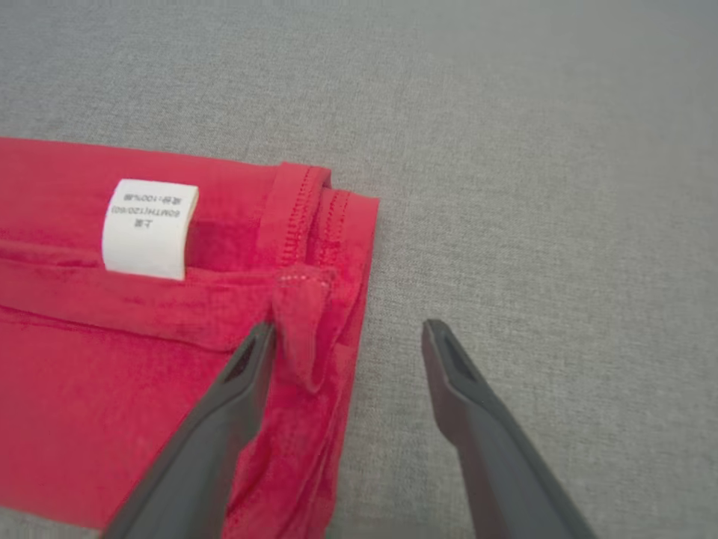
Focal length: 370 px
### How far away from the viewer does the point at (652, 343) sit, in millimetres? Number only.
148

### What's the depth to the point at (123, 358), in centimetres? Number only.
12.0

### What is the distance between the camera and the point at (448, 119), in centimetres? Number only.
19.4

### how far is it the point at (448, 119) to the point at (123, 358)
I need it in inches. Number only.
7.1

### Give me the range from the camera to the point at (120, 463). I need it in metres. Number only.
0.108

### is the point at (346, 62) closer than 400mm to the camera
yes

